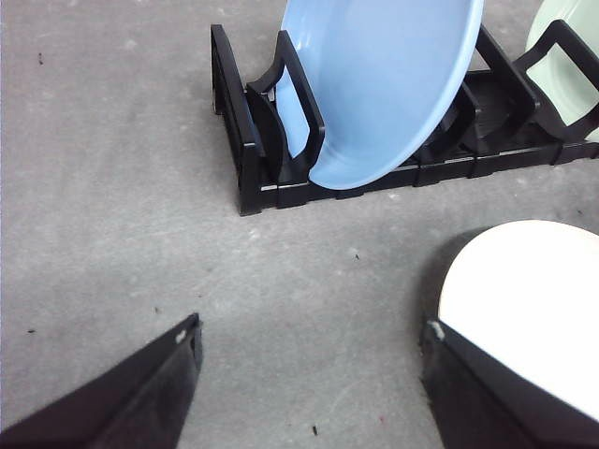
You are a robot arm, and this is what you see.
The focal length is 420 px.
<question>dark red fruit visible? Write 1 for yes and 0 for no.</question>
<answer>0</answer>
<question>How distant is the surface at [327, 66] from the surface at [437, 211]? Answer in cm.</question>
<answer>15.3 centimeters</answer>
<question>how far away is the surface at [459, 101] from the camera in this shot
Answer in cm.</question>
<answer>33.0 centimeters</answer>
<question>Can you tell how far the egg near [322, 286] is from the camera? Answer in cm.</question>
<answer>no egg visible</answer>
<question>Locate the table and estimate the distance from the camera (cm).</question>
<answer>[111, 188], 32.3 centimeters</answer>
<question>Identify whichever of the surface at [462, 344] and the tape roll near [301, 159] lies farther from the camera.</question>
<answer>no tape roll in view</answer>
